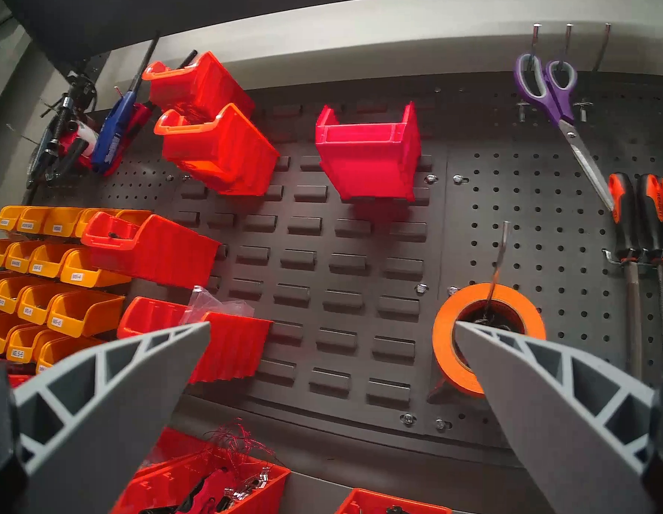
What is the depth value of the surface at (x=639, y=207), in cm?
It's roughly 36.9 centimetres from the lens.
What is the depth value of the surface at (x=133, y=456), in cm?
It's roughly 7.7 centimetres from the lens.
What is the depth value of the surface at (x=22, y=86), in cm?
It's roughly 122.0 centimetres from the lens.
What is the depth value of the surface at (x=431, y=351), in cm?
It's roughly 42.7 centimetres from the lens.
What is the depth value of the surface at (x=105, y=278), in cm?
It's roughly 53.2 centimetres from the lens.
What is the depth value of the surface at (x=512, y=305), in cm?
It's roughly 37.4 centimetres from the lens.
